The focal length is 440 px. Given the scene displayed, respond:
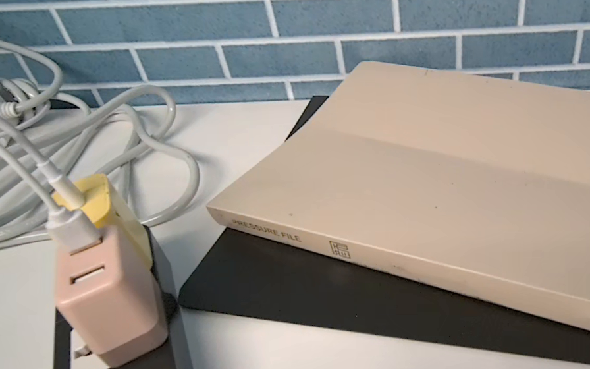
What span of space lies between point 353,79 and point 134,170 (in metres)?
0.207

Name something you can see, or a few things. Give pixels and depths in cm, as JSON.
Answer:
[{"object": "beige file", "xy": [468, 190], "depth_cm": 28.5}, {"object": "pink charger", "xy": [106, 302], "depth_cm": 21.3}, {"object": "yellow charger", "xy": [99, 199], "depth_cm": 25.2}, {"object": "black mat", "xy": [402, 321], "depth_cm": 24.3}]

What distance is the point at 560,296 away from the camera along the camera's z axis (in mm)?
205

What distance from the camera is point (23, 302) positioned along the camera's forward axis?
1.092ft

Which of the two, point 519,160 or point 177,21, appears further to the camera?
point 177,21

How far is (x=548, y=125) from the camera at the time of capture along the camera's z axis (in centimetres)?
32.6

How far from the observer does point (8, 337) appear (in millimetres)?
313

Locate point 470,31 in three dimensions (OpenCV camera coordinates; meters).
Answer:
(0.174, -0.143, 0.412)

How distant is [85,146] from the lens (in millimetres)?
478

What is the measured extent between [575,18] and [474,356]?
12.94 inches

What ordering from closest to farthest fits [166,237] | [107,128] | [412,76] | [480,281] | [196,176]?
[480,281]
[166,237]
[196,176]
[412,76]
[107,128]

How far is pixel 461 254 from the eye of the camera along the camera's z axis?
24.3 cm

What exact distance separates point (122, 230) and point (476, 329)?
18.3cm

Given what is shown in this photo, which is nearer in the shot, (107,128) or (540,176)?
(540,176)

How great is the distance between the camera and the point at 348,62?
18.71 inches

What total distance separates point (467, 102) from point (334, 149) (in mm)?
130

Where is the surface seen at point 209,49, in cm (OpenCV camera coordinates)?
(-8.5, -13.7, 52.2)

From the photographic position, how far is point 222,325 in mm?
275
